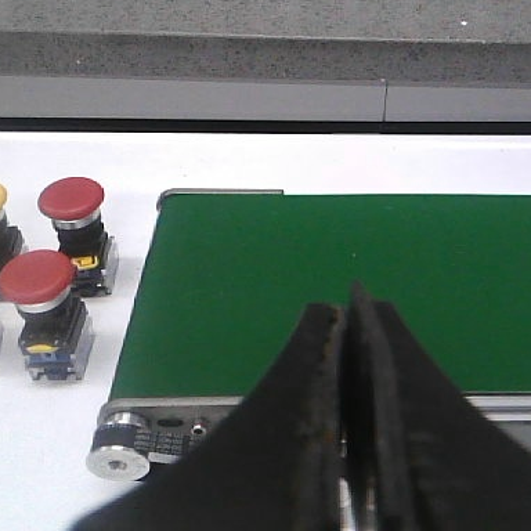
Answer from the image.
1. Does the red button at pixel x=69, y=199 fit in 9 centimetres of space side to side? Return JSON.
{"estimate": true}
